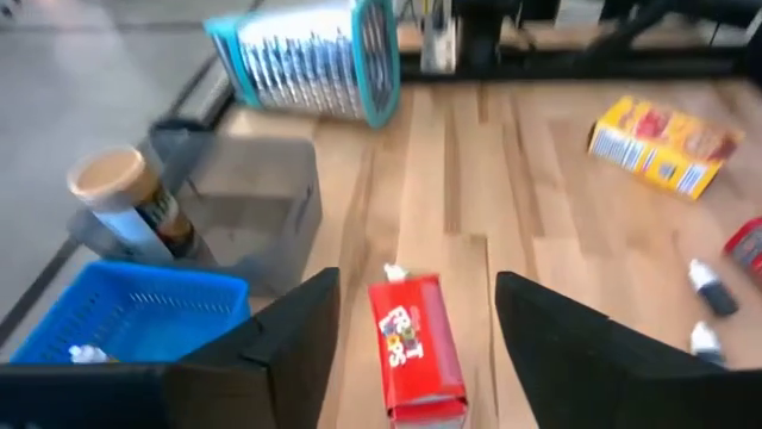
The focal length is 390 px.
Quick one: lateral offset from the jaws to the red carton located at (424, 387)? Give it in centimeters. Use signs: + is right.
0.8
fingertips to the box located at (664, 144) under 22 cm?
No
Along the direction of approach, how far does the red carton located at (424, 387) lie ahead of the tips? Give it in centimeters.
4.4
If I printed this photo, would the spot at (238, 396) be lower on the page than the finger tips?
Yes
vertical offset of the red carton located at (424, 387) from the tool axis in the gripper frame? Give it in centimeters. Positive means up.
-7.9
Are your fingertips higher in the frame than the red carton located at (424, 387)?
Yes
